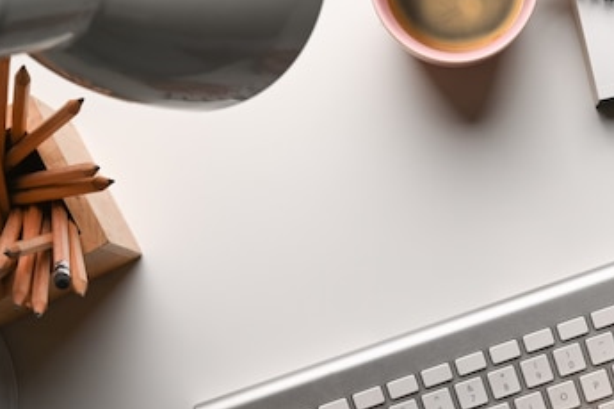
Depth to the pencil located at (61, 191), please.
Roughly 71 centimetres
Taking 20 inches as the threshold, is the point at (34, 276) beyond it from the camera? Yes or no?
Yes
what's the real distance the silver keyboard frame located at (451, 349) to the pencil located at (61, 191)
Roughly 22 centimetres
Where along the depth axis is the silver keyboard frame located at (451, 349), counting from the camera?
Roughly 82 centimetres
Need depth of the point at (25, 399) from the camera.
Roughly 83 centimetres
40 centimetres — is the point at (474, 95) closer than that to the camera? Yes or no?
No
